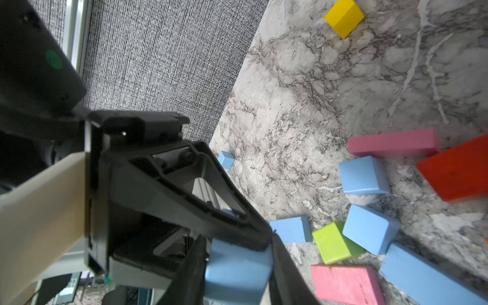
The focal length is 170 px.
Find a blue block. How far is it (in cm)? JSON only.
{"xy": [371, 229], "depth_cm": 15.0}
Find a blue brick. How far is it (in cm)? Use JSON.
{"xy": [363, 174], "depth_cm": 16.4}
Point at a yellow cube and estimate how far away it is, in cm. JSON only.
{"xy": [344, 16], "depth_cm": 22.3}
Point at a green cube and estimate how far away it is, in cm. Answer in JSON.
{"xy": [338, 248], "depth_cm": 17.0}
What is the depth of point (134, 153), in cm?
9.0
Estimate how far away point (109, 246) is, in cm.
9.5
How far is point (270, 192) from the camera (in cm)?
30.6
